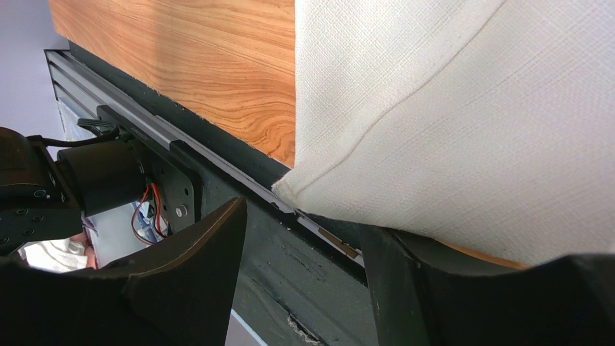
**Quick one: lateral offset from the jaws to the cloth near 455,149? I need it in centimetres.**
5.5 to the right

